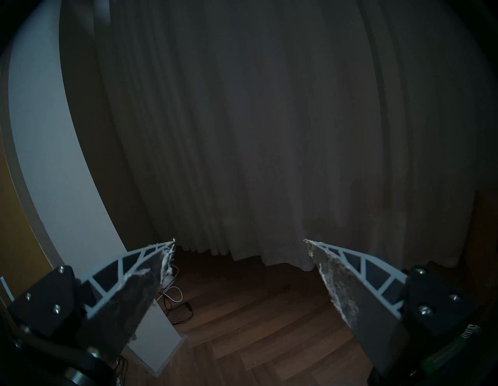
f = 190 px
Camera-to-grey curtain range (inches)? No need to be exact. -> 37 in.
